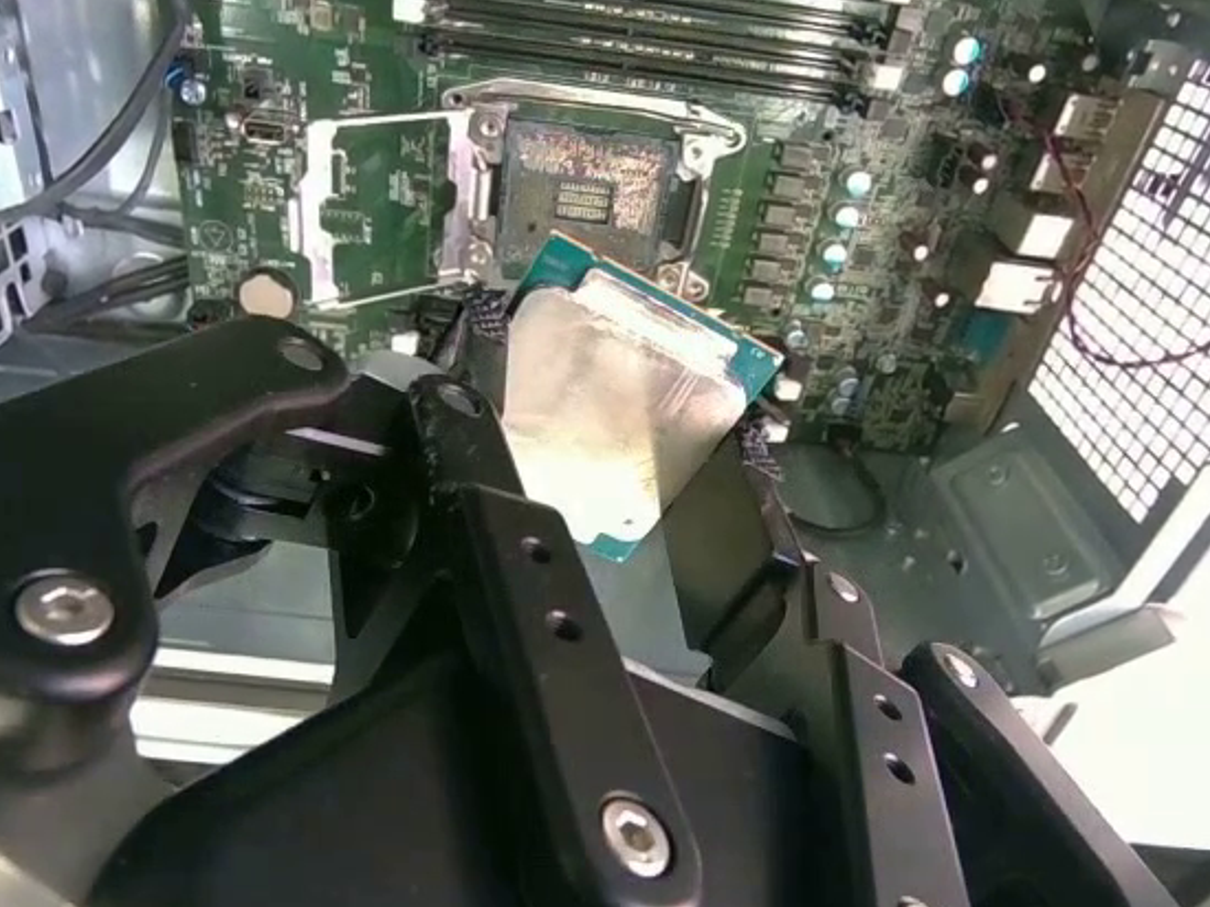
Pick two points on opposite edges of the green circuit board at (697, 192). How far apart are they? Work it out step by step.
Actual size ≈ 28.6 cm
Endpoints: (183, 192), (999, 192)
Size in the image = 999 - 183 = 816 px
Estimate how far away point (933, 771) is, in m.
0.085
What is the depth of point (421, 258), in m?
0.322
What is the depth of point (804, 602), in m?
0.113
